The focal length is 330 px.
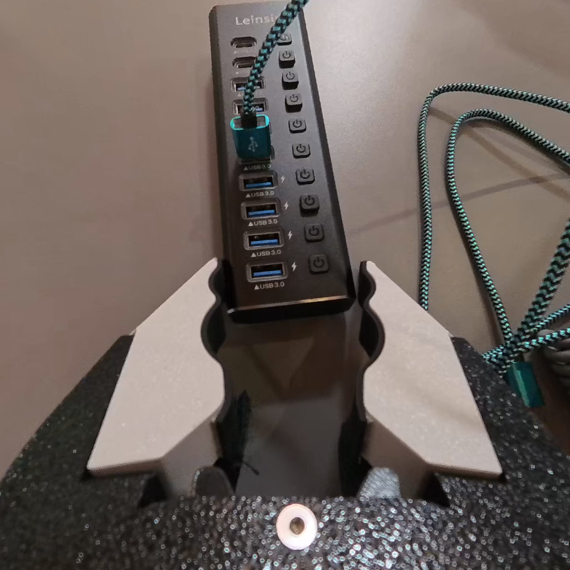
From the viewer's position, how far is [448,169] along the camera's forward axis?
170mm

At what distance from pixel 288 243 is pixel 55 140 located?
0.475 ft

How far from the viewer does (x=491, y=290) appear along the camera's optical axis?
0.479 feet

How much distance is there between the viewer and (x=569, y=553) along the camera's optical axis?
0.048 m

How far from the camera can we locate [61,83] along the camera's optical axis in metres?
0.196

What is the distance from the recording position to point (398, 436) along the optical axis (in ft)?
0.212

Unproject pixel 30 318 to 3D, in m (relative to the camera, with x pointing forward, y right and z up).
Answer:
(0.149, -0.112, -0.015)

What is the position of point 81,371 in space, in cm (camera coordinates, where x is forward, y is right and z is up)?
(14.1, -8.5, -3.7)

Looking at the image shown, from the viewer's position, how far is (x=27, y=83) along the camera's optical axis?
0.196 meters

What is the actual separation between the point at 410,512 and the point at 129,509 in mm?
45

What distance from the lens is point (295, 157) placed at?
14.8 centimetres

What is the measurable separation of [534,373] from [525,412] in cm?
8.6

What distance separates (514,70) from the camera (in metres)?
0.195

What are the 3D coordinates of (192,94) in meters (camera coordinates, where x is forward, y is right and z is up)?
(0.192, -0.051, 0.107)

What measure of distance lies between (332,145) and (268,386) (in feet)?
0.420

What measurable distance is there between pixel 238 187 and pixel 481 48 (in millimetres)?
180

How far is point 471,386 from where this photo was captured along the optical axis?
75 mm

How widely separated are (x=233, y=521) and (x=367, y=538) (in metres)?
0.020
